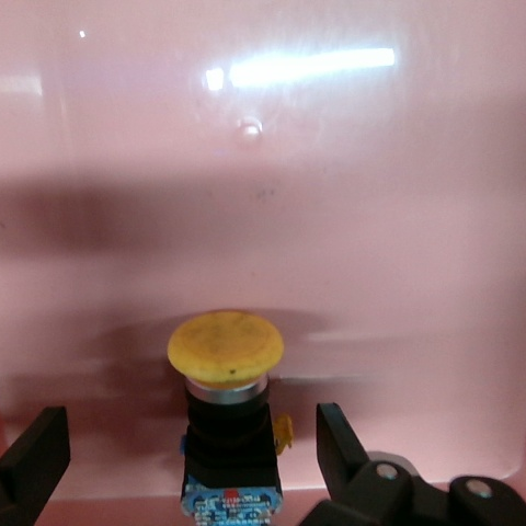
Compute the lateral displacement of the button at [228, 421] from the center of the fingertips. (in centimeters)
1.3 to the right
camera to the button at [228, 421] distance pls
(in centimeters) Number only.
14.5
